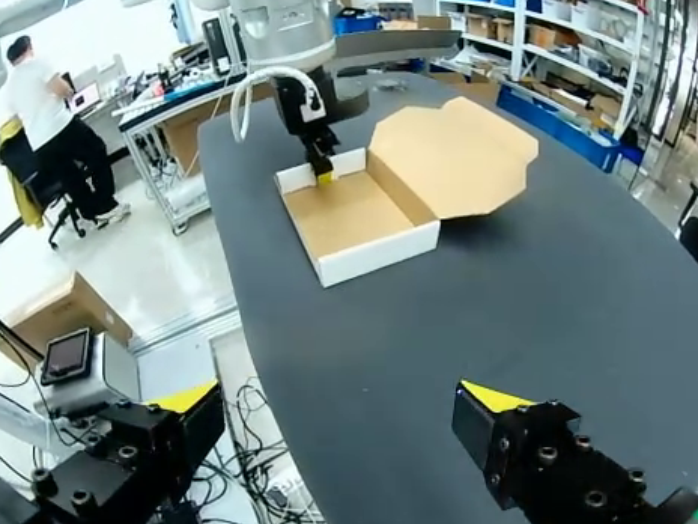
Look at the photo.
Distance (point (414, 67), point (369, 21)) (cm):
73.5
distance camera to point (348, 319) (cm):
30.7
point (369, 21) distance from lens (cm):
190.1
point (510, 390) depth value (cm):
24.0
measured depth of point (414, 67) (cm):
248.6
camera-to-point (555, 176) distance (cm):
46.2
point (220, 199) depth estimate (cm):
47.1
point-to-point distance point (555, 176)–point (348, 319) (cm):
45.1
